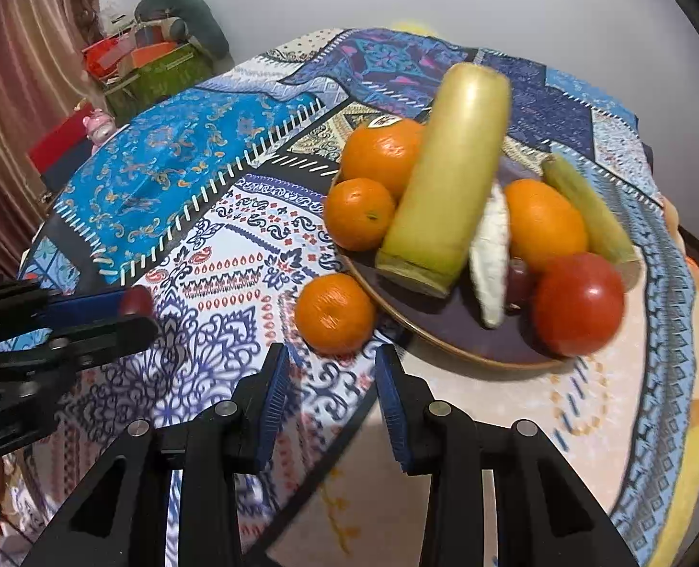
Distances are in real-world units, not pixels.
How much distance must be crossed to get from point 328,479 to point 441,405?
0.063m

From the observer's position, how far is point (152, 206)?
0.201 meters

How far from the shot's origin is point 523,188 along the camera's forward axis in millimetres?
134

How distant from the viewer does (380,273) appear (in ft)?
0.464

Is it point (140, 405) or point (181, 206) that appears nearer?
point (140, 405)

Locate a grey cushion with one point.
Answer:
(183, 13)

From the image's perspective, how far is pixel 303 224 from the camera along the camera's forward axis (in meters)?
0.179

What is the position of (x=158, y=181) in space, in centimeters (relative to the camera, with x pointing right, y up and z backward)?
(-16.3, 8.9, -20.6)

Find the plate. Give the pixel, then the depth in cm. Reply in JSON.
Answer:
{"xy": [439, 338], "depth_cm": 11.8}

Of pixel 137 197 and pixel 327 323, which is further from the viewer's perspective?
pixel 137 197

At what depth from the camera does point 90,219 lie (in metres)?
0.198

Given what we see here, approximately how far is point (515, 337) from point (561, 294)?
35mm

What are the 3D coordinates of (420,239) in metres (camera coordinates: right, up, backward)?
(0.028, 0.017, -0.113)

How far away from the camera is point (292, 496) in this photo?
0.321ft

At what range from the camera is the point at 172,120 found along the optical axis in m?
0.235

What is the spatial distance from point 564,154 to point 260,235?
13.02 inches

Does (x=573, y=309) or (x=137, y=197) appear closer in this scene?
(x=573, y=309)

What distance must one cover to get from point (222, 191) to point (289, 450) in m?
0.187

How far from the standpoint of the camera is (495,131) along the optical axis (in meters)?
0.104
